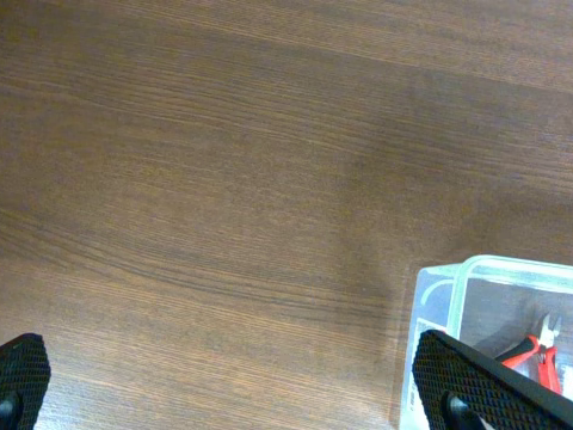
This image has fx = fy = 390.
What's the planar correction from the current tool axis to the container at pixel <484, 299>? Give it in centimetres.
The gripper should go 24.1 cm right and 16.3 cm down.
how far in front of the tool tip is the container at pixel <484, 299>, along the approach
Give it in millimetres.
227 mm forward.
